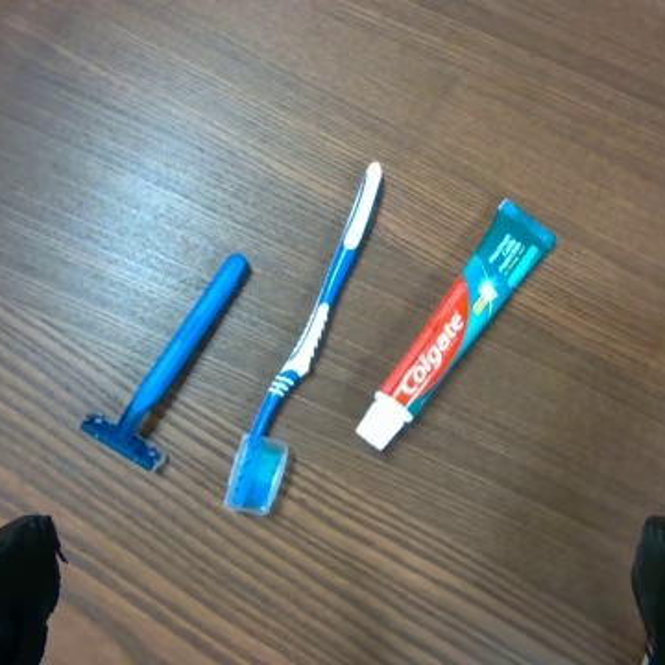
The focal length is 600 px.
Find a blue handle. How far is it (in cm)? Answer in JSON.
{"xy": [220, 292], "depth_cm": 29.5}
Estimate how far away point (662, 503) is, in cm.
30.4
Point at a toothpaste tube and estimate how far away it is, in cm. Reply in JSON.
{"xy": [516, 246], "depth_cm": 30.8}
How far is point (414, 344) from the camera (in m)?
0.293
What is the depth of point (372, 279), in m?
0.312
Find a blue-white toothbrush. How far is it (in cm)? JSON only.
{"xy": [261, 460], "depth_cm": 28.6}
